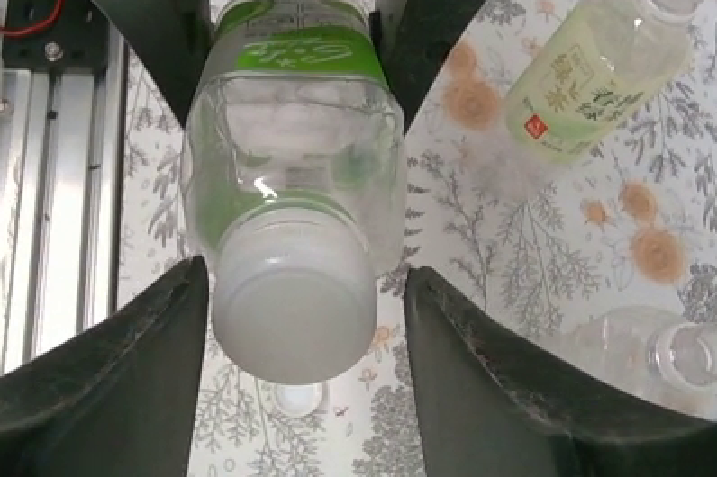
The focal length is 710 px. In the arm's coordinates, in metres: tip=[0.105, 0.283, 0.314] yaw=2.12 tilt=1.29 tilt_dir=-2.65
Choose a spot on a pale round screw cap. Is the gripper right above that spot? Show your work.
Pale round screw cap: at (296, 317)
Where the gripper would land: (305, 280)
Offset right in the image ≈ -0.004 m
Offset up in the image ≈ -0.010 m
Image right, in the arm's axes = (cos(yaw), sin(yaw)) = (cos(2.12), sin(2.12)) = (-0.522, 0.853)
Image up, in the arm's axes = (-sin(yaw), cos(yaw)) = (-0.853, -0.522)
Move = offset right × image right + offset up × image up = -0.004 × (-0.522, 0.853) + (-0.010) × (-0.853, -0.522) = (0.011, 0.002) m
Target = tip + move = (0.105, 0.283) + (0.011, 0.002) = (0.116, 0.285) m
Distance to move = √(0.011² + 0.002²) = 0.011 m
Lined up (within 0.02 m)? 0.011 < 0.02, so yes
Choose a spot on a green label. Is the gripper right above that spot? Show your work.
Green label: at (307, 53)
Where the gripper would land: (305, 280)
Offset right in the image ≈ 0.003 m
Offset up in the image ≈ 0.068 m
Image right, in the arm's axes = (cos(yaw), sin(yaw)) = (cos(2.12), sin(2.12)) = (-0.522, 0.853)
Image up, in the arm's axes = (-sin(yaw), cos(yaw)) = (-0.853, -0.522)
Move = offset right × image right + offset up × image up = 0.003 × (-0.522, 0.853) + 0.068 × (-0.853, -0.522) = (-0.060, -0.033) m
Target = tip + move = (0.105, 0.283) + (-0.060, -0.033) = (0.045, 0.250) m
Distance to move = √((-0.060)² + (-0.033)²) = 0.068 m
Lined up (within 0.02 m)? 0.068 ≥ 0.02, so no
